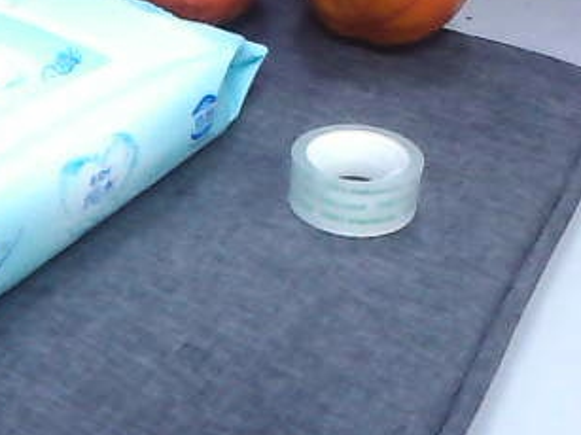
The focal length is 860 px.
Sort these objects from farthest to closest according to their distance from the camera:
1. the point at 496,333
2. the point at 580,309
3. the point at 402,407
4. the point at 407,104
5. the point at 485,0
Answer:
1. the point at 485,0
2. the point at 407,104
3. the point at 580,309
4. the point at 496,333
5. the point at 402,407

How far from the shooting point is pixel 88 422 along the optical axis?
22.6 centimetres

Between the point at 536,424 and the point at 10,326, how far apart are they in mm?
160

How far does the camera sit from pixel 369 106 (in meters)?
0.356

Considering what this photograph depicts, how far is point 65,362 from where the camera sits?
0.791 feet

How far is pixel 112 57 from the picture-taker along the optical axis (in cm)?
30.0

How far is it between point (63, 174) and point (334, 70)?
0.157m

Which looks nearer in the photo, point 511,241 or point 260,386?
point 260,386

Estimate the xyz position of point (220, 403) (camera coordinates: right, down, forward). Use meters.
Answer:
(-0.019, 0.051, 0.234)

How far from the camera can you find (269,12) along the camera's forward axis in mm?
417

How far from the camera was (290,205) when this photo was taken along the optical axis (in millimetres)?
301

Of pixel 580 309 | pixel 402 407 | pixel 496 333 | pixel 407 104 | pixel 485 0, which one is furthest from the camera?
pixel 485 0

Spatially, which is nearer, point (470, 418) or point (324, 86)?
point (470, 418)

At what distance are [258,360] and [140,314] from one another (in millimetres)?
39

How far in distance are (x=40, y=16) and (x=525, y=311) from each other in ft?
0.676

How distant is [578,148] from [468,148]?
1.74 inches

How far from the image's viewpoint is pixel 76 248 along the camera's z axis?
0.280m

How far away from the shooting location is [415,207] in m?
0.302

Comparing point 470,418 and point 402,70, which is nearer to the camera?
point 470,418

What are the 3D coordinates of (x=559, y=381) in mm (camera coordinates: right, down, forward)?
(86, 52, 279)

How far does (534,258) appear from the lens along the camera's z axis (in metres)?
0.295

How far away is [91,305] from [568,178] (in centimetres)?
18.4

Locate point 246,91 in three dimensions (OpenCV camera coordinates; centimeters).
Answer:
(-1.8, -5.3, 36.1)
